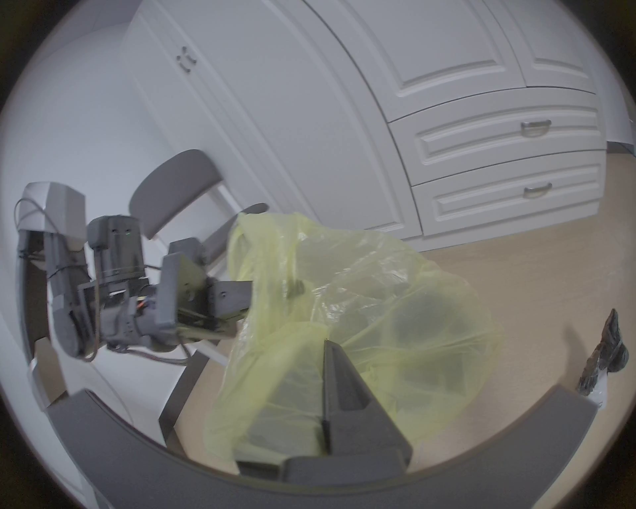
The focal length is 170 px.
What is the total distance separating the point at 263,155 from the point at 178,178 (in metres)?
0.355

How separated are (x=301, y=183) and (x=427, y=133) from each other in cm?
39.2

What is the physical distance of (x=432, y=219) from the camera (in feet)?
1.521

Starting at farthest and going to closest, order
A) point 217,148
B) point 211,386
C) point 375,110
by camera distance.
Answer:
1. point 211,386
2. point 217,148
3. point 375,110

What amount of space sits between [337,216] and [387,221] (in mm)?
174

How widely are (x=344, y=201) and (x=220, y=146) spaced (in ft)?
1.660

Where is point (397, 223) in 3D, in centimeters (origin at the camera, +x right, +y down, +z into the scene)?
(25.9, -10.3, 52.8)

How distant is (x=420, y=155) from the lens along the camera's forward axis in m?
0.357

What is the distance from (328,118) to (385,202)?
28.9 centimetres

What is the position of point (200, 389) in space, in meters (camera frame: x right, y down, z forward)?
(-0.580, 0.662, 0.600)

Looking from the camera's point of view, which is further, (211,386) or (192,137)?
(211,386)

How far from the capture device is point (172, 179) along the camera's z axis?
19.44 inches

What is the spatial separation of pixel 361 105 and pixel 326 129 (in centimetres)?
11.2

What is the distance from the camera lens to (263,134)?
450 millimetres

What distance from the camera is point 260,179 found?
22.77 inches

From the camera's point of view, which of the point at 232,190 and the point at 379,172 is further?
the point at 232,190

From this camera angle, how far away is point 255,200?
0.662 m

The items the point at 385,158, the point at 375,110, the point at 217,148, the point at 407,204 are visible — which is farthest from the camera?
the point at 217,148

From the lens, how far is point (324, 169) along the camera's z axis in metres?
0.482

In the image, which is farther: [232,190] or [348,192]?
[232,190]

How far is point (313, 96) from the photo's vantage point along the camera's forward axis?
1.112 ft

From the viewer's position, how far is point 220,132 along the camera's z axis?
0.476 meters

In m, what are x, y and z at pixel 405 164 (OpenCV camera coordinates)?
(0.231, -0.239, 0.388)
